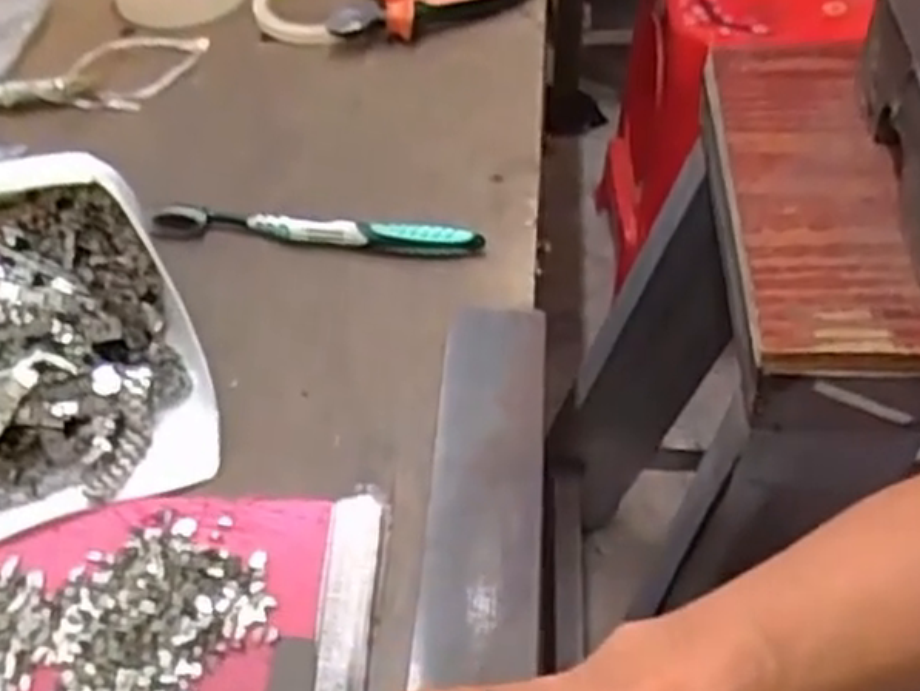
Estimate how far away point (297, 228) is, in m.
0.605
